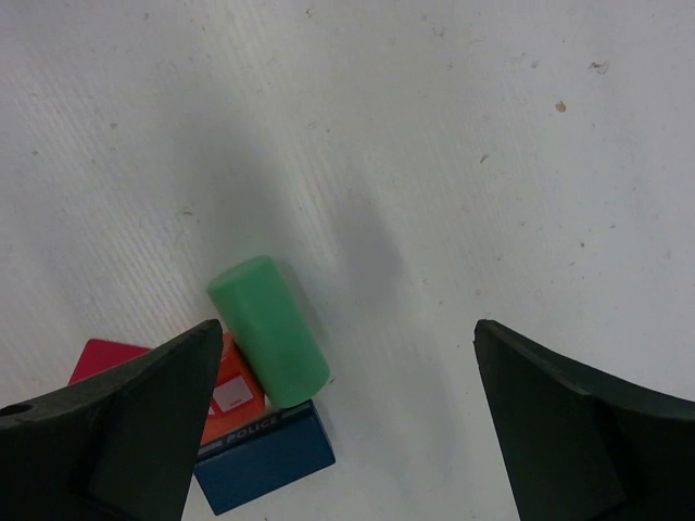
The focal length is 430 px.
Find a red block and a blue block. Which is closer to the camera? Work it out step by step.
Red block: at (229, 392), depth ~ 16.8 cm
Blue block: at (266, 456), depth ~ 19.2 cm
Depths: 16.8 < 19.2
Closer: red block
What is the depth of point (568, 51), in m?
0.204
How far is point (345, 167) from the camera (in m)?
0.193
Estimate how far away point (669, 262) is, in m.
0.236
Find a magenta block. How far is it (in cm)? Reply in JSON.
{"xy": [103, 358], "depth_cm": 17.8}
